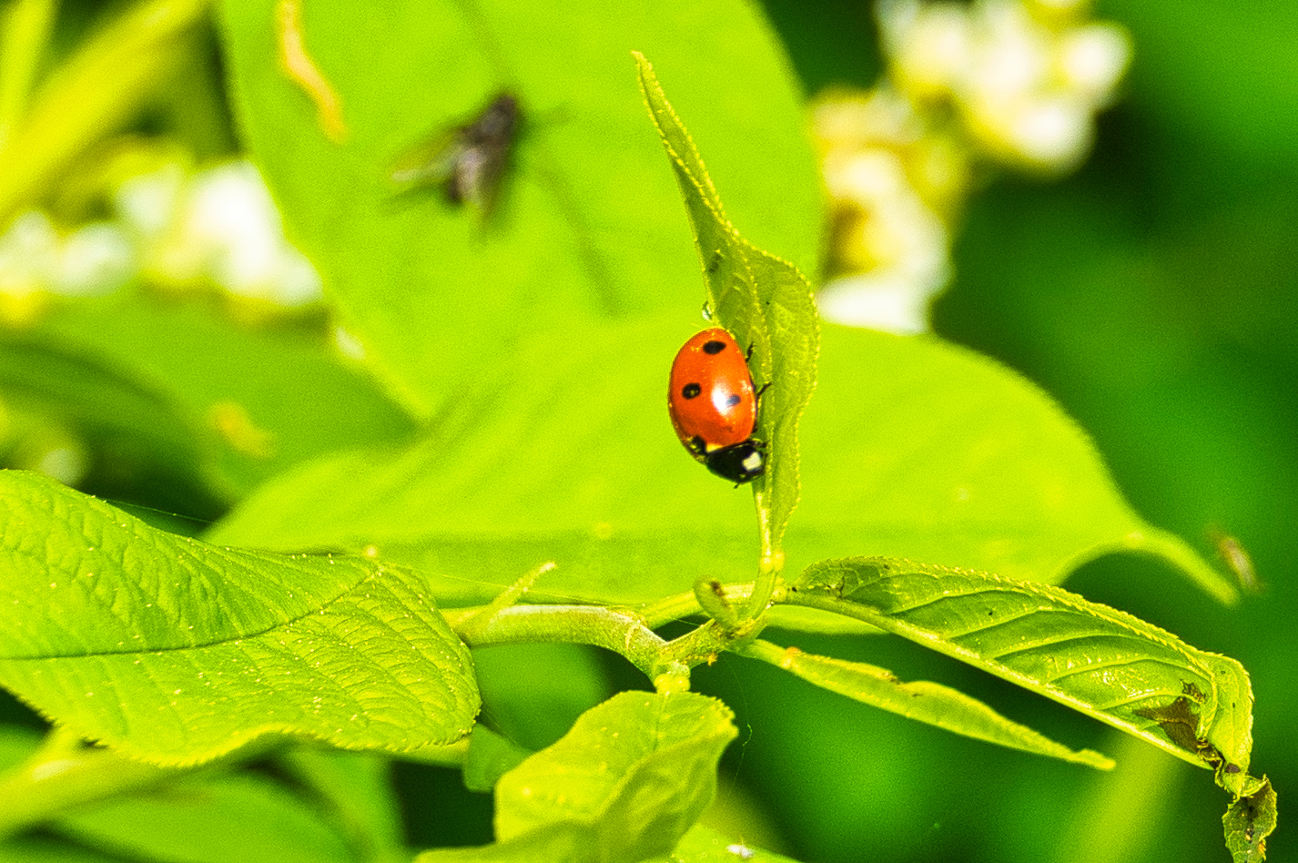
1. what is distance of the green leaf near (678, 518) to the camera
(in centimetres) Answer in a sentence.
The depth is 10.2cm.
2. what is distance of the blurred fly near (465, 157) to the camera
(in centimetres) Answer in a sentence.
The depth is 11.5cm.
3. what is distance of the point at (69, 577) to the camera
(in centimetres) Answer in a sentence.
The depth is 7.0cm.
4. what is distance of the red ladybug shell near (712, 393) to the camera
(in centimetres) Answer in a sentence.
The depth is 8.9cm.
5. what is distance of the point at (276, 451) to the camera
(in centimetres) Answer in a sentence.
The depth is 13.1cm.
6. what is distance of the point at (859, 520) to the camera
(in centimetres) Answer in a sentence.
The depth is 10.1cm.
